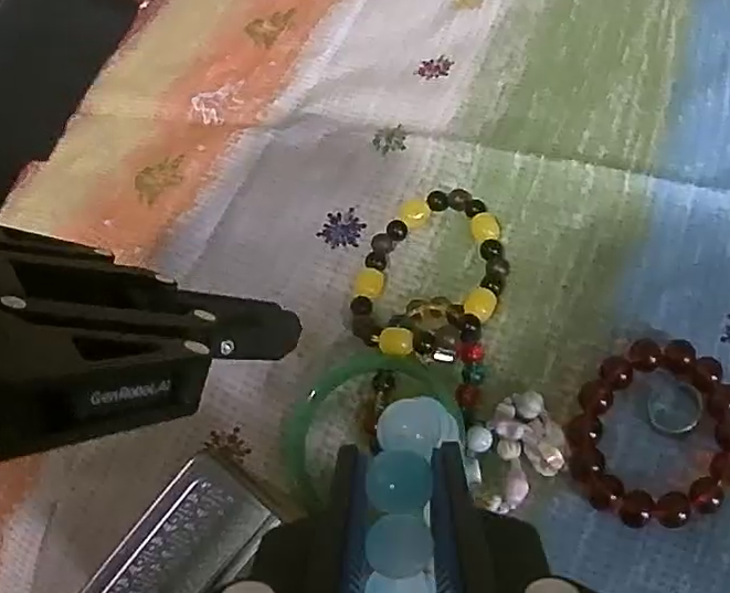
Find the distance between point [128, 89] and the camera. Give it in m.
0.456 meters
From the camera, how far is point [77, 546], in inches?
10.8 inches
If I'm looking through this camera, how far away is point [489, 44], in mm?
362 millimeters
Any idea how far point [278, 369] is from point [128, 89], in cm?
27.6 centimeters
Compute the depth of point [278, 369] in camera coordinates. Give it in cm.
29.7 centimeters
